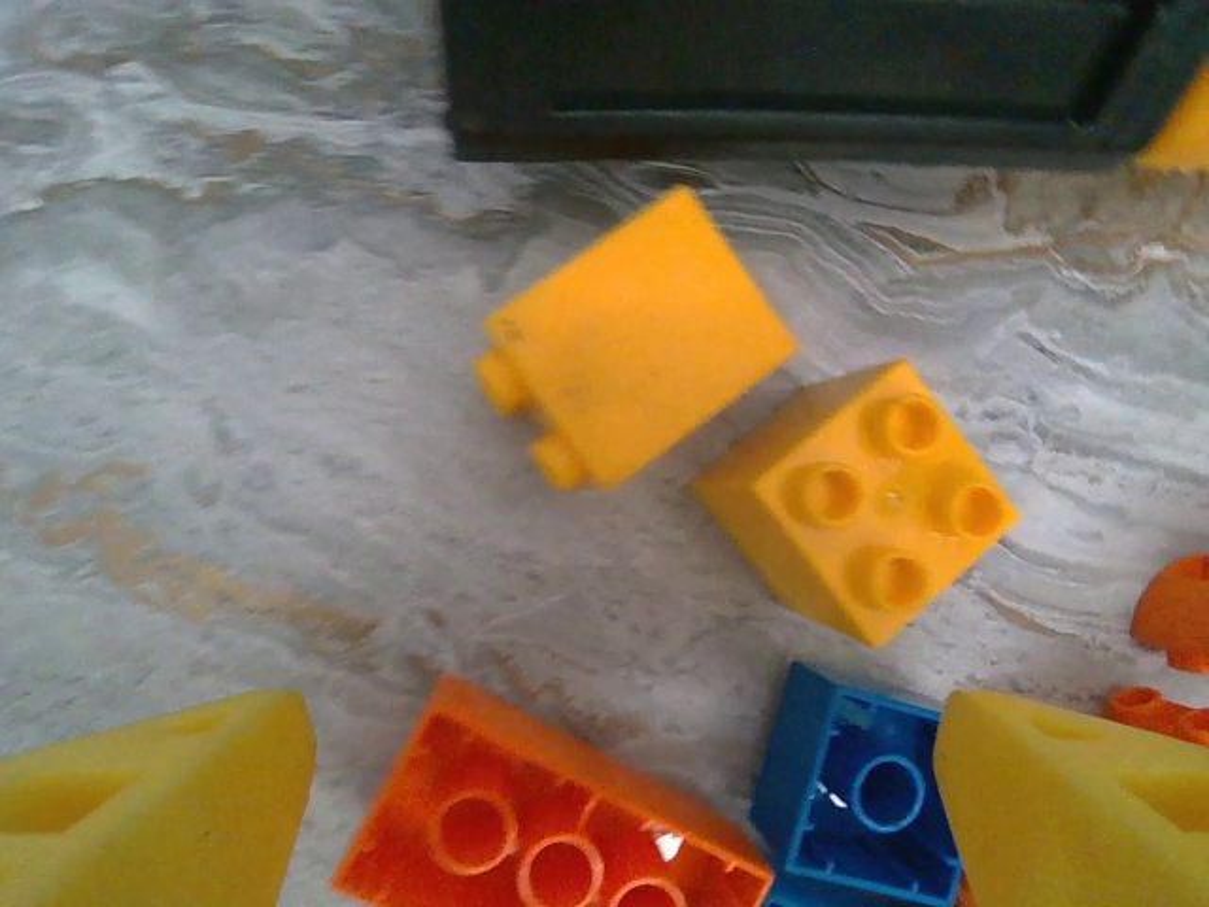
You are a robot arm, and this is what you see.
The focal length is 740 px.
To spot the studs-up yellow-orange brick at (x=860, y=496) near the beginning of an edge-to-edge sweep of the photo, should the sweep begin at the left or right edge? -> right
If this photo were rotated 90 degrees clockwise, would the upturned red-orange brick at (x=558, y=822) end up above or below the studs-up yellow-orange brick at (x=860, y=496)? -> above
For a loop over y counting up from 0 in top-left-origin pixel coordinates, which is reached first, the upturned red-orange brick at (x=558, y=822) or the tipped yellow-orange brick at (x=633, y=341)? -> the tipped yellow-orange brick
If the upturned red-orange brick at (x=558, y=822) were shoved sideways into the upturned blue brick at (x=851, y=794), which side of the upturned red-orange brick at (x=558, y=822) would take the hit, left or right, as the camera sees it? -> right
